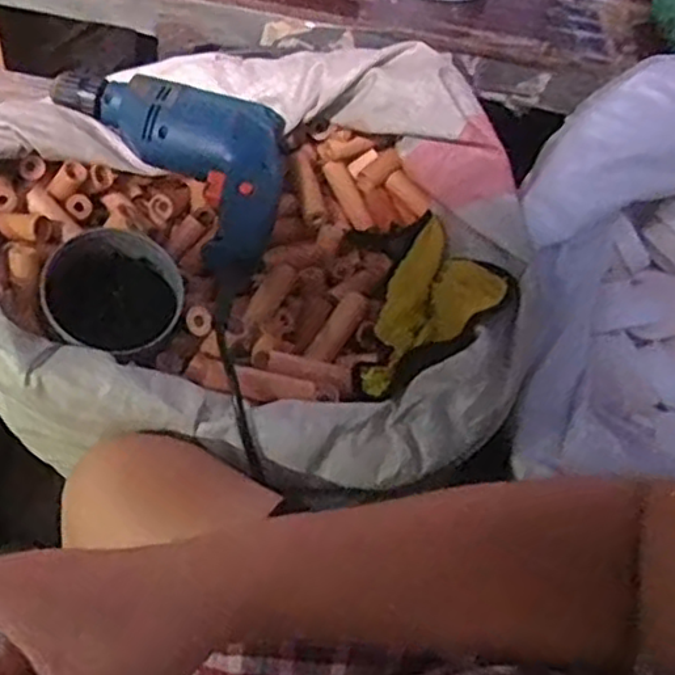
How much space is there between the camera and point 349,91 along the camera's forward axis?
28.89 inches

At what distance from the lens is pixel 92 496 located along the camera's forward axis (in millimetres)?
513

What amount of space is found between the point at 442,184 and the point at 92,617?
499mm

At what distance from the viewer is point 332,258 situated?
0.725 m

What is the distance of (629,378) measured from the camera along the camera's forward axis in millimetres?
766

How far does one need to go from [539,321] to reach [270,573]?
0.385m

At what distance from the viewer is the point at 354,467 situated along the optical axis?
22.62 inches

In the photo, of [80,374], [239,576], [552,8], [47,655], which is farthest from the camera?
[552,8]

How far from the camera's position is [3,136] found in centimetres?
62.9

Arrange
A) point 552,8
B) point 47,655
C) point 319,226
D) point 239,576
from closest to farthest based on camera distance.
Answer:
point 47,655
point 239,576
point 319,226
point 552,8

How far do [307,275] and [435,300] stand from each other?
11.3 cm

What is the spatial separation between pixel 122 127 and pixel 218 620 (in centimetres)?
49.4

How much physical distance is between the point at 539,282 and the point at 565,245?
5.0cm

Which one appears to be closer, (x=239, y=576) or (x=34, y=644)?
(x=34, y=644)

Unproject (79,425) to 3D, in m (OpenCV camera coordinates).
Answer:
(-0.182, 0.062, 0.561)

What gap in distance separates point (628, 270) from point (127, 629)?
63.8cm

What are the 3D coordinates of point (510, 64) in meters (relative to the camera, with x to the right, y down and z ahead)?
(0.165, -0.263, 0.788)

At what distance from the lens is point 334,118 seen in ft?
2.441

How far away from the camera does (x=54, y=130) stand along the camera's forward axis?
25.66 inches

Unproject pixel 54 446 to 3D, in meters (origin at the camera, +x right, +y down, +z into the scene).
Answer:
(-0.214, 0.082, 0.601)

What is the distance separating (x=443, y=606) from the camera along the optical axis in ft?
1.214

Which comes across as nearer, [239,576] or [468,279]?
[239,576]

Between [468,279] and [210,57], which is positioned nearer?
[468,279]
